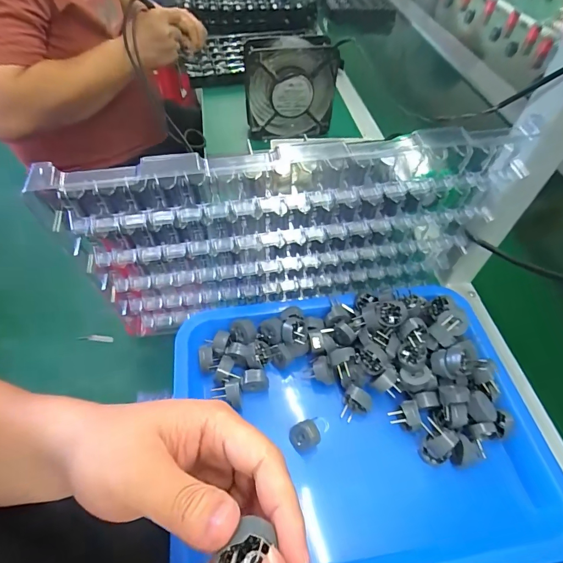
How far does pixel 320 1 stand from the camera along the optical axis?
111.9 cm

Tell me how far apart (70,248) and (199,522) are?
1.891 m

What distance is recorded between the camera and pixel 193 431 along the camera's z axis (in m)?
0.191

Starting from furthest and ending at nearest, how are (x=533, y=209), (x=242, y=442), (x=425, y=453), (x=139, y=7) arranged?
1. (x=533, y=209)
2. (x=139, y=7)
3. (x=425, y=453)
4. (x=242, y=442)

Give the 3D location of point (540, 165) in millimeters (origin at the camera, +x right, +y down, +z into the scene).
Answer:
(242, -109, 340)

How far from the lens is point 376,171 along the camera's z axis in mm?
275

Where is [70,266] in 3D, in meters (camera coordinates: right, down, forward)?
(-1.010, -0.070, 1.736)

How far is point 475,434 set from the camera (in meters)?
0.336

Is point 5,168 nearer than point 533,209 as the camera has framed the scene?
No

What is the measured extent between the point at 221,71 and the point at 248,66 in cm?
25.5

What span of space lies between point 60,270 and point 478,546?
190.3cm

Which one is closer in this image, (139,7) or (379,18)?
(139,7)

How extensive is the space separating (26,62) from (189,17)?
0.391m

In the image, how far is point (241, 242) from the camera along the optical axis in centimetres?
31.4

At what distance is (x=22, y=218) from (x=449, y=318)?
1955 millimetres

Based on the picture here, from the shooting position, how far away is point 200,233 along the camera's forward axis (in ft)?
0.998

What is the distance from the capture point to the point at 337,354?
1.208 ft

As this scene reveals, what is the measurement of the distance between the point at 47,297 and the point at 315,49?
1.721 meters

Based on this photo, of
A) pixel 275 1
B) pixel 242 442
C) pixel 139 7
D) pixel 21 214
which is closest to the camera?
pixel 242 442

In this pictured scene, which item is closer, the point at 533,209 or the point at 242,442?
the point at 242,442

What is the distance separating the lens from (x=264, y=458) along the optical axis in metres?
0.176

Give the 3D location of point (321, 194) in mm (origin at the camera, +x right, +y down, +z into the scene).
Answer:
(31, -68, 283)

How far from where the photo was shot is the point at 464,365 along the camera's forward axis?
0.359 meters
